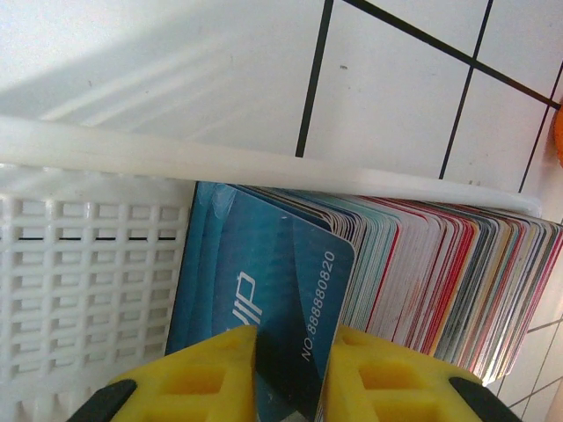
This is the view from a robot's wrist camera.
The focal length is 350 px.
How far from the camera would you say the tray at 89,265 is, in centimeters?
About 10.7 centimeters from the camera.
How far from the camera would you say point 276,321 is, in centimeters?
About 8.4 centimeters from the camera.
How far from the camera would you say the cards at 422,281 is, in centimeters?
About 11.1 centimeters from the camera.
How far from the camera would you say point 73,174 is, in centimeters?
About 9.8 centimeters from the camera.
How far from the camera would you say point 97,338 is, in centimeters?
About 11.6 centimeters from the camera.
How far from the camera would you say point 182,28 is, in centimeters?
About 10.5 centimeters from the camera.
